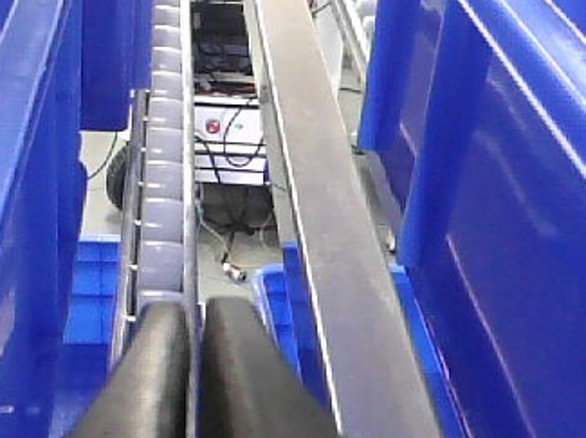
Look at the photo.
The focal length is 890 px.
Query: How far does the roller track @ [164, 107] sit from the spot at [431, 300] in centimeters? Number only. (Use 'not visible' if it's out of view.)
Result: 23.1
